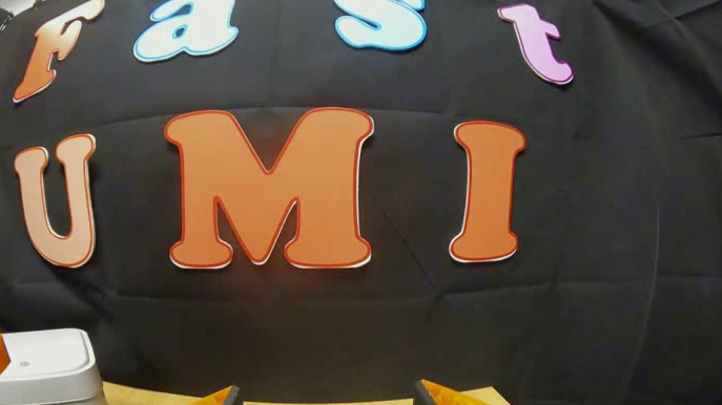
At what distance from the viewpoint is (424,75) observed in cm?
78.0

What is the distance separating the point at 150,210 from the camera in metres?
0.658

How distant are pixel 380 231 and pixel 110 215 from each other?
0.608 m

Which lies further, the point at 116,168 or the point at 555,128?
the point at 555,128

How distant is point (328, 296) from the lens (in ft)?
2.296

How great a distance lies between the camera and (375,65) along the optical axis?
76.0 cm

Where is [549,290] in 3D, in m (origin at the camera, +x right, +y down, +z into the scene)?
(0.514, 0.233, 0.807)

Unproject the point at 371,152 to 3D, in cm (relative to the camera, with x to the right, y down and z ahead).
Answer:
(2.5, -12.2, 73.6)

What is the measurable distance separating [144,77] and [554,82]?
3.600ft

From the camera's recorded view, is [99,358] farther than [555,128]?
No

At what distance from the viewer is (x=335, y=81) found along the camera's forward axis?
0.737 m

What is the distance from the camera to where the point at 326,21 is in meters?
0.752

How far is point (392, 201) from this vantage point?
73.5 centimetres

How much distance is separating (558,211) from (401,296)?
0.506 meters

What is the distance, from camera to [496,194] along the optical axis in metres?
0.785

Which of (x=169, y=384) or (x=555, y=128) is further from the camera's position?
(x=555, y=128)

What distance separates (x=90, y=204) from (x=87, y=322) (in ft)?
1.073

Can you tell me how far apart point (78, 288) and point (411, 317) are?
31.34 inches

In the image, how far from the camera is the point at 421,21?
31.69 inches

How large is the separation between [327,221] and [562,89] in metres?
0.842

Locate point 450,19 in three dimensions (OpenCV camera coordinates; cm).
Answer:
(26.5, -59.0, 82.4)
